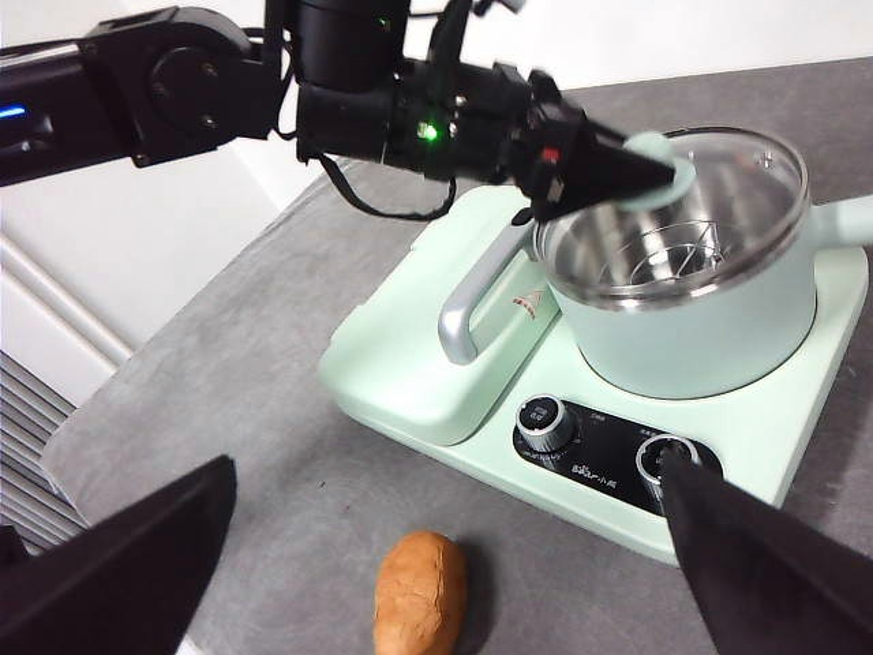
Is the gripper pointing at the side handle near (456, 337) tightly enough, meaning within 2in?

Nope.

Which direction, left or right, aligns the end effector with the potato? Use a full sentence.

The potato is positioned to the gripper's left.

What vertical offset, in the gripper frame, lies between the potato and the gripper's approach axis, in inches? No need to be exact. Use a full sentence.

In the end effector frame, the vertical misalignment between the approach axis and the potato is 9in down.

